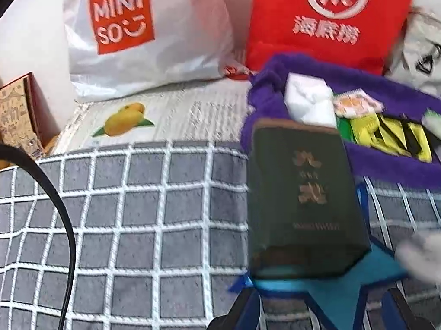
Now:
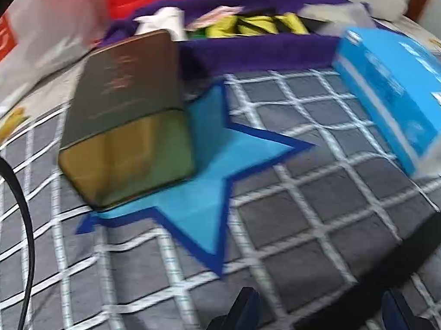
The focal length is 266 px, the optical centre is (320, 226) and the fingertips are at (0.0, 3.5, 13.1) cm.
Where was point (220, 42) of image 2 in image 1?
[372, 152]
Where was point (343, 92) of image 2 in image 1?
out of view
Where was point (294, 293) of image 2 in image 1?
out of view
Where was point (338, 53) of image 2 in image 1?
out of view
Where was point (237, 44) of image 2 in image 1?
[383, 159]
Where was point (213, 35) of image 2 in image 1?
[362, 135]
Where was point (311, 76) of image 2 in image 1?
[427, 200]
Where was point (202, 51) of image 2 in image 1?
[354, 153]
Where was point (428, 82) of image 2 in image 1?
out of view
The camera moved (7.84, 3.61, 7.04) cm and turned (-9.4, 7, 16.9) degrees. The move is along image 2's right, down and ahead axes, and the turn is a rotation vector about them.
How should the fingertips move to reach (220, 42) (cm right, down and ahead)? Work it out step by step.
In image 1: (372, 152)
Lens distortion: too large to triangulate
Depth ≈ 17.8 cm
Right of the camera ≈ -8.7 cm
Down from the camera ≈ -16.0 cm
From the fingertips = (right, down, depth) - fingertips = (-8.7, -16.0, 17.8) - (0.0, 3.5, 13.1) = (-8.7, -19.5, 4.7) cm
Would the fingertips close on that exact spot? no
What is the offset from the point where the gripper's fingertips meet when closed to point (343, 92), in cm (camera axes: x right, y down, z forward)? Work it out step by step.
In image 1: out of view, so can't triangulate
Depth ≈ 23.4 cm
Right of the camera ≈ 2.2 cm
Down from the camera ≈ -13.0 cm
From the fingertips = (right, down, depth) - fingertips = (2.2, -13.0, 23.4) - (0.0, 3.5, 13.1) = (2.2, -16.5, 10.3) cm
Would the fingertips close on that exact spot? no
